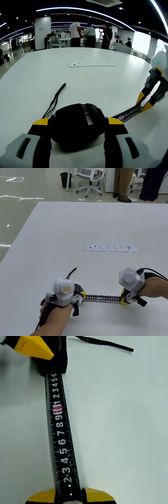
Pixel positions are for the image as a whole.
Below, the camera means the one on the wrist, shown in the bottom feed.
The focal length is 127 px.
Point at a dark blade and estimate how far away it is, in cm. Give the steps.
Location: (60, 437)
Edges: (49, 436), (70, 434)
Span in the image = √((70 - 49)² + (436 - 434)²) = 21 px
Physical span ≈ 2.1 cm
Depth = focal length · physical span / span in the image = 127 · 2.1 / 21 = 12.7 cm
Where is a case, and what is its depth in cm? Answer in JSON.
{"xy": [53, 338], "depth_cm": 13.0}
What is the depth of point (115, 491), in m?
0.12
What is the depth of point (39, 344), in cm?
11.8
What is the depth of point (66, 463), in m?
0.12
